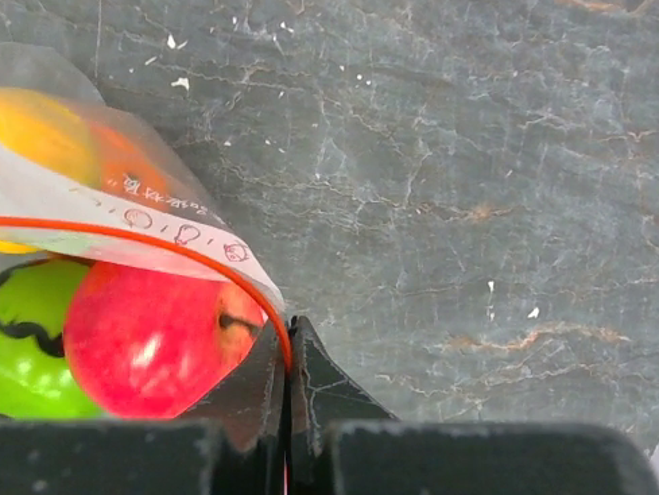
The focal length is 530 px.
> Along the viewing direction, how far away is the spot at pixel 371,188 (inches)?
Roughly 14.7 inches
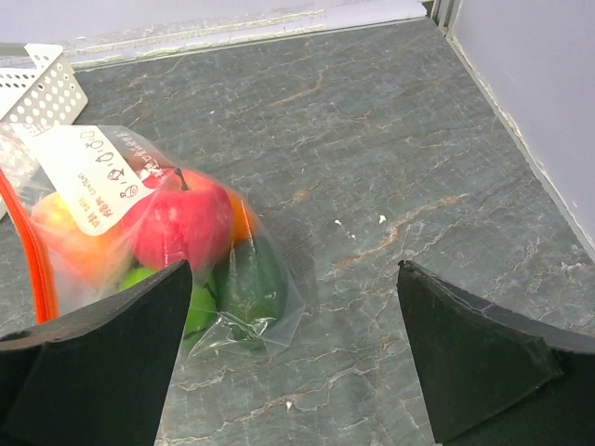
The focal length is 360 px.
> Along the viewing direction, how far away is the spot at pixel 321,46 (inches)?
Roughly 22.9 inches
